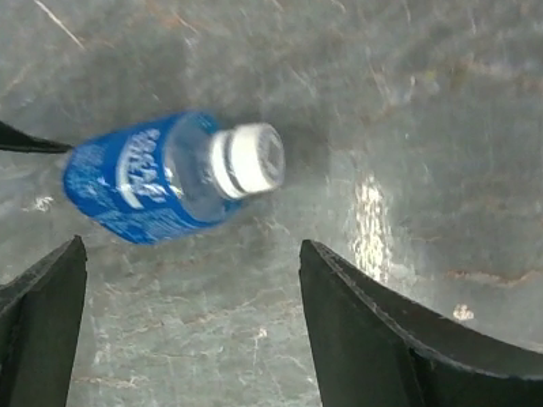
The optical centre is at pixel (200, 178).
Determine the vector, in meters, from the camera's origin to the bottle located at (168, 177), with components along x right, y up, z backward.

[-0.014, 0.000, -0.227]

